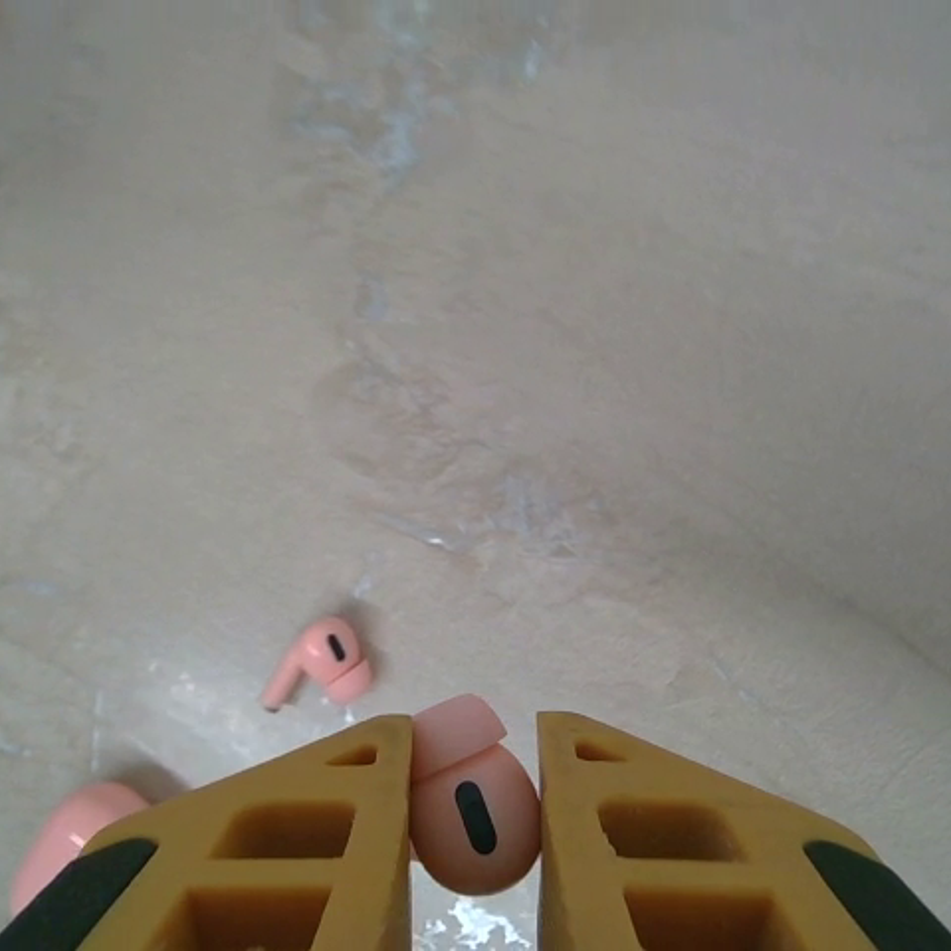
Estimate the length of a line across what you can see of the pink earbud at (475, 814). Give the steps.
Actual size ≈ 2.1 cm
Edges: (475, 696), (475, 894)
Size in the image = 894 − 696 = 198 px
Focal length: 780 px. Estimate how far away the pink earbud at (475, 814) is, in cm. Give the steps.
Depth = focal length × actual size / size in the image = 780 × 2.1 / 198 = 8.3 cm
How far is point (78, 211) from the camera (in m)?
0.241
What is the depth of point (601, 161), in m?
0.204
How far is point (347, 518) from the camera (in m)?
0.211
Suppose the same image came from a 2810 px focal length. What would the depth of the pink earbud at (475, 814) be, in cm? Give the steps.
Depth = focal length × actual size / size in the image = 2810 × 2.1 / 198 = 29.8 cm
